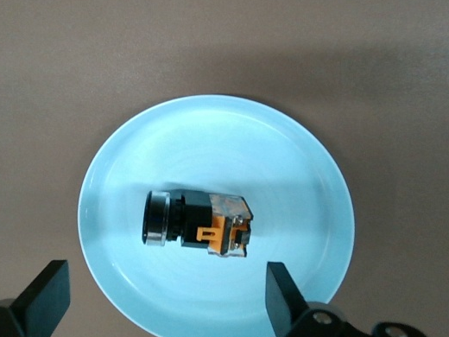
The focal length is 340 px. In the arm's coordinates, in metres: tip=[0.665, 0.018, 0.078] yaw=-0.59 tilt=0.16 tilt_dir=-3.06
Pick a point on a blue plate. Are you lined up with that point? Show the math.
Blue plate: pixel (290, 159)
Spot straight below the gripper: (181, 239)
Error right in the picture ≈ 0.068 m
Error up in the picture ≈ 0.047 m
Picture right, in the arm's axes = (cos(yaw), sin(yaw)) = (cos(-0.59), sin(-0.59)) = (0.831, -0.556)
Picture up, in the arm's axes = (-sin(yaw), cos(yaw)) = (0.556, 0.831)
Move = error right · picture right + error up · picture up = 0.068 · (0.831, -0.556) + 0.047 · (0.556, 0.831) = (0.083, 0.001) m
Goal = tip + move = (0.665, 0.018) + (0.083, 0.001) = (0.748, 0.019) m
Distance to move = √(0.083² + 0.001²) = 0.083 m
Lined up (within 0.02 m)? 0.083 ≥ 0.02, so no
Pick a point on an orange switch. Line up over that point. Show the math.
Orange switch: pixel (199, 223)
Spot straight below the gripper: (181, 239)
Error right in the picture ≈ 0.012 m
Error up in the picture ≈ 0.012 m
Picture right, in the arm's axes = (cos(yaw), sin(yaw)) = (cos(-0.59), sin(-0.59)) = (0.831, -0.556)
Picture up, in the arm's axes = (-sin(yaw), cos(yaw)) = (0.556, 0.831)
Move = error right · picture right + error up · picture up = 0.012 · (0.831, -0.556) + 0.012 · (0.556, 0.831) = (0.017, 0.003) m
Goal = tip + move = (0.665, 0.018) + (0.017, 0.003) = (0.682, 0.021) m
Distance to move = √(0.017² + 0.003²) = 0.017 m
Lined up to begin with (within 0.02 m)? 0.017 < 0.02, so yes
